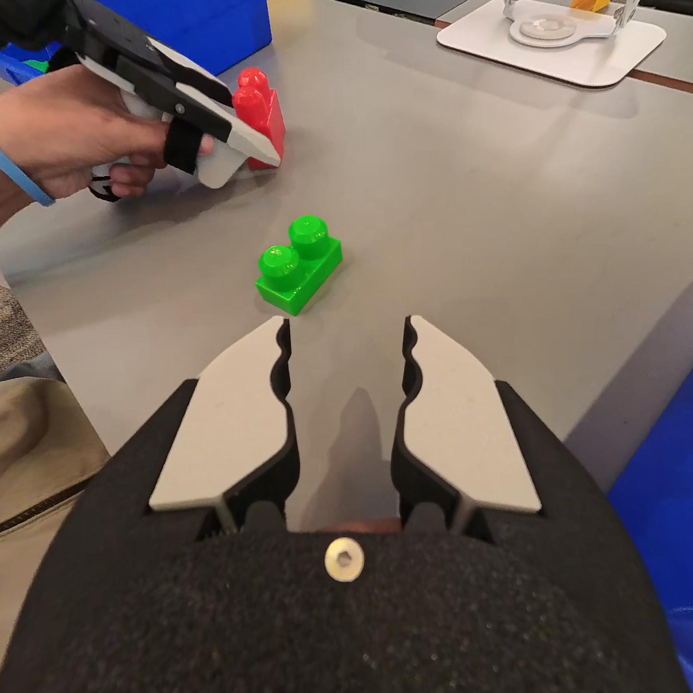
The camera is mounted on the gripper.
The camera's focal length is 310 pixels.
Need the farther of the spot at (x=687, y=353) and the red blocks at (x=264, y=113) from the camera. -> The red blocks at (x=264, y=113) lies farther out.
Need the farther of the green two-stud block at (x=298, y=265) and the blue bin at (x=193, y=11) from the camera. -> The blue bin lies farther out.
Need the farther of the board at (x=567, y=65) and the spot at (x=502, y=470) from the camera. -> The board at (x=567, y=65) lies farther out.
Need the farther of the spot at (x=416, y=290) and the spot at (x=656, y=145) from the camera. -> The spot at (x=656, y=145) lies farther out.
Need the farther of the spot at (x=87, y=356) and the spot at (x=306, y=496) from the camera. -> The spot at (x=87, y=356) lies farther out.
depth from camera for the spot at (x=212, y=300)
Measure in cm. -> Depth: 24.0 cm.
